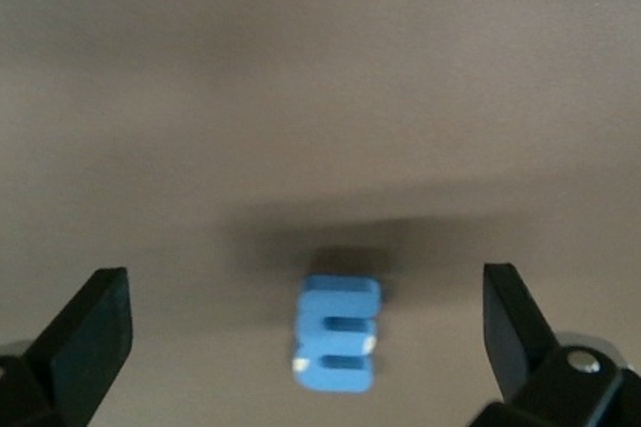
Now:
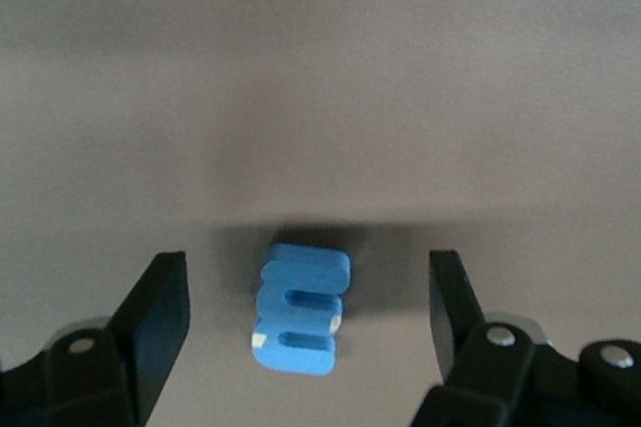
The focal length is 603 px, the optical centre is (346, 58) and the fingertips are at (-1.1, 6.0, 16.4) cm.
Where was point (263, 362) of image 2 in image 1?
[304, 384]
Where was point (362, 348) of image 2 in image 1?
[397, 363]
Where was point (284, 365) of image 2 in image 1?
[325, 385]
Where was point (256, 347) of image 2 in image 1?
[298, 370]
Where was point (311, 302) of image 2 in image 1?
[346, 326]
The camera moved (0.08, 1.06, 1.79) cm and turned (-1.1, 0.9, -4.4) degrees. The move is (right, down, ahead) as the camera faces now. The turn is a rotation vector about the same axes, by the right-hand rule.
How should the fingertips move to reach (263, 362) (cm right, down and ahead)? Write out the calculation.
Match in image 1: (304, 384)
Lens distortion: small
Without the rotation = (304, 384) rotated by (1.1, -0.9, 4.4) degrees = (271, 365)
Shift in x = 271 - 263 = 8 px, too small to triangulate
Depth by eye ≈ 15.9 cm
Right of the camera = (x - centre x) * depth / focal length = (263 - 346) * 15.9 / 603 = -2.2 cm
Down from the camera = (y - centre y) * depth / focal length = (362 - 58) * 15.9 / 603 = 8.0 cm
Offset = (right, down, depth) - fingertips = (-2.2, 8.0, 15.9) - (-1.1, 6.0, 16.4) = (-1.1, 2.0, -0.5) cm
Between the fingers? no
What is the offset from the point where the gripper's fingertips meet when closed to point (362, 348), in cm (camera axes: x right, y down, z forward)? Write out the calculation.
Match in image 1: (397, 363)
Lens distortion: small
Without the rotation = (397, 363) rotated by (1.1, -0.9, 4.4) degrees = (364, 351)
Shift in y = 351 - 348 = 3 px, too small to triangulate
Depth by eye ≈ 17.5 cm
Right of the camera = (x - centre x) * depth / focal length = (362 - 346) * 17.5 / 603 = 0.5 cm
Down from the camera = (y - centre y) * depth / focal length = (348 - 58) * 17.5 / 603 = 8.4 cm
Offset = (right, down, depth) - fingertips = (0.5, 8.4, 17.5) - (-1.1, 6.0, 16.4) = (1.6, 2.4, 1.1) cm
Between the fingers? no
